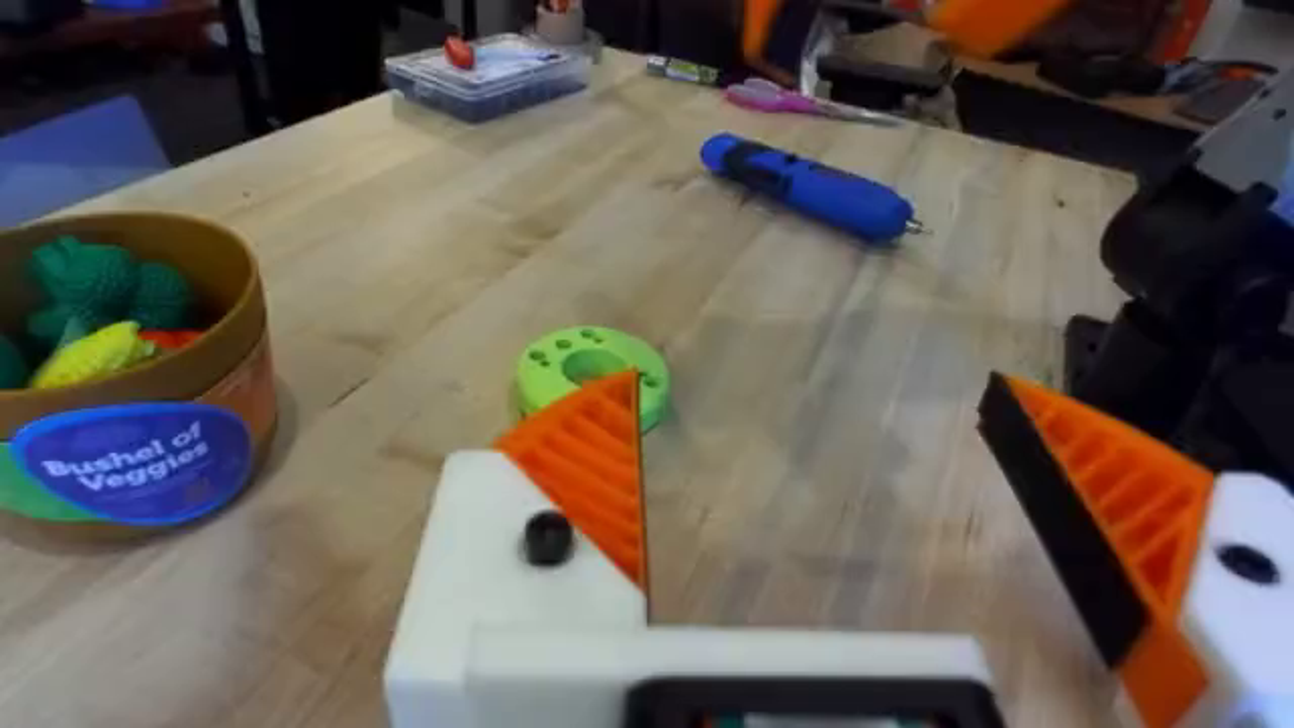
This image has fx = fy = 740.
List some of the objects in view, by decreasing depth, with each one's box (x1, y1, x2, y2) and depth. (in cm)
pink scissors: [726, 77, 902, 125]; 89.0 cm
clear plastic box: [384, 34, 590, 123]; 78.2 cm
blue electric screwdriver: [702, 133, 924, 241]; 61.0 cm
green ring: [516, 326, 671, 433]; 42.2 cm
green toy vegetable: [125, 263, 192, 330]; 34.3 cm
green toy vegetable: [26, 303, 113, 350]; 33.0 cm
green toy vegetable: [30, 235, 137, 320]; 32.5 cm
toy vegetable basket: [0, 212, 277, 536]; 29.5 cm
yellow toy corn: [30, 322, 156, 388]; 27.0 cm

